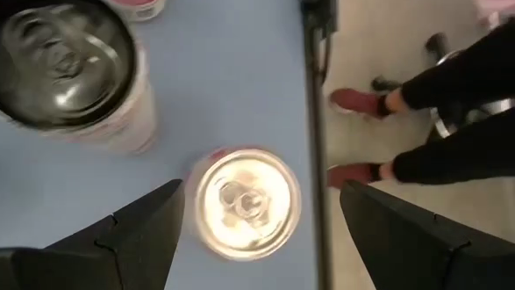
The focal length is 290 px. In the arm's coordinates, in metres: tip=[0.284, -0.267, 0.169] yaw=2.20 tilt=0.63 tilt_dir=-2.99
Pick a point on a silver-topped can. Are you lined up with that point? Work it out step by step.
Silver-topped can: pixel (57, 66)
Going straight down, the gripper lands at: (233, 195)
Offset right in the picture ≈ -0.076 m
Offset up in the picture ≈ 0.044 m
Picture right, in the arm's axes = (cos(yaw), sin(yaw)) = (cos(2.20), sin(2.20)) = (-0.589, 0.808)
Picture up, in the arm's axes = (-sin(yaw), cos(yaw)) = (-0.808, -0.589)
Move = offset right * picture right + offset up * picture up = -0.076 * (-0.589, 0.808) + 0.044 * (-0.808, -0.589) = (0.009, -0.087) m
New position = tip + move = (0.284, -0.267) + (0.009, -0.087) = (0.293, -0.354) m
Length of the move = sqrt(0.009^2 + (-0.087)^2) = 0.087 m
Lined up (within 0.02 m)? 0.087 >= 0.02, so no
